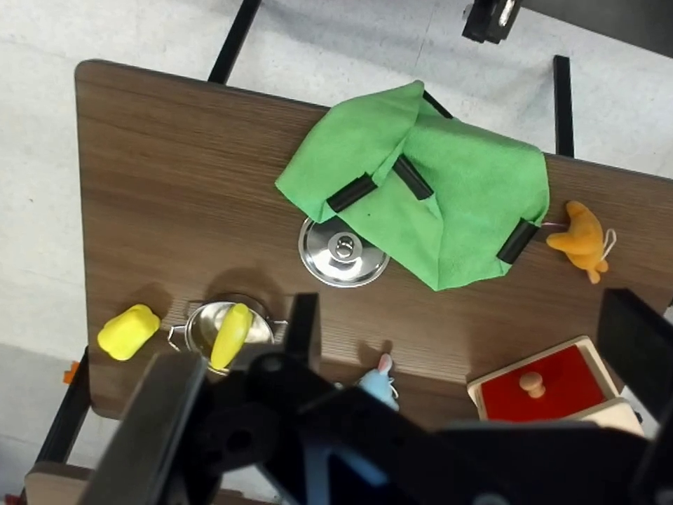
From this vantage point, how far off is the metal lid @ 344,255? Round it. approx. 54 cm
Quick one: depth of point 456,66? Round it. approx. 108 cm
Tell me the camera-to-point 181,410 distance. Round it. approx. 10 cm
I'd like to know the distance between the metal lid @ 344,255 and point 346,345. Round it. approx. 12 cm
